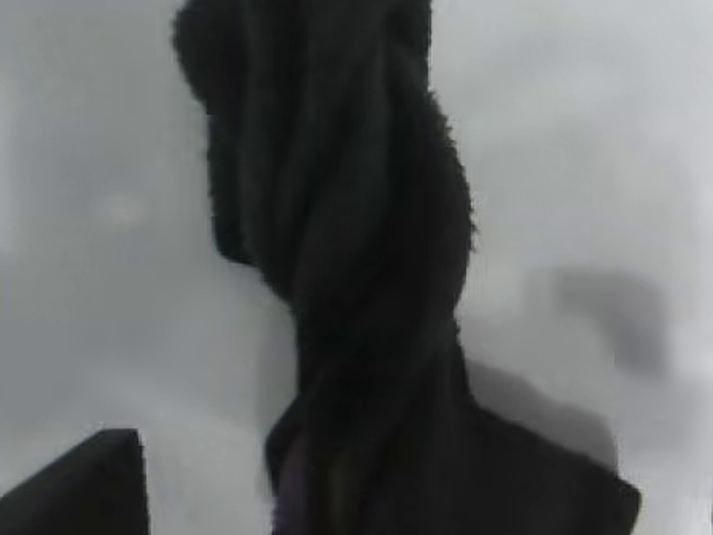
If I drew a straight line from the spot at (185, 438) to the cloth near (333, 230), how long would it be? around 59 mm
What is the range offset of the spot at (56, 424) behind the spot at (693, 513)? around 23 mm
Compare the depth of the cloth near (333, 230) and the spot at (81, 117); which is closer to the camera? the cloth near (333, 230)
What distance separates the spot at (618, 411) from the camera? around 140 mm
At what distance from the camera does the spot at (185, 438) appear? around 156 mm
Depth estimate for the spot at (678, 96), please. around 136 mm
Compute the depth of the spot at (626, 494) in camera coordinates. around 136 mm
